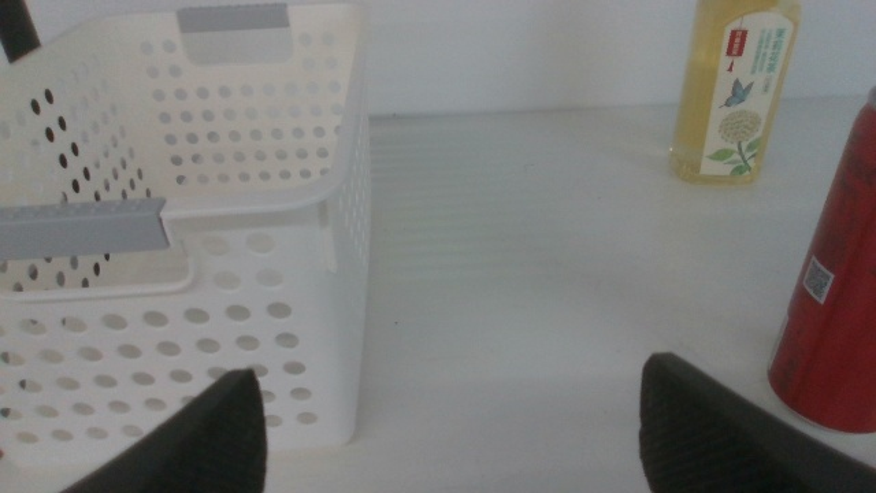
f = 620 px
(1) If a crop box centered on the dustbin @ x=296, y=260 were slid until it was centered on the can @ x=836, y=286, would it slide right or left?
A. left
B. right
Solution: B.
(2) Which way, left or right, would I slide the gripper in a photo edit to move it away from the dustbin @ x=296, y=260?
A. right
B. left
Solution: A.
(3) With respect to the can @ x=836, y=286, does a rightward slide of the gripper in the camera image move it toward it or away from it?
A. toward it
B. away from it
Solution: A.
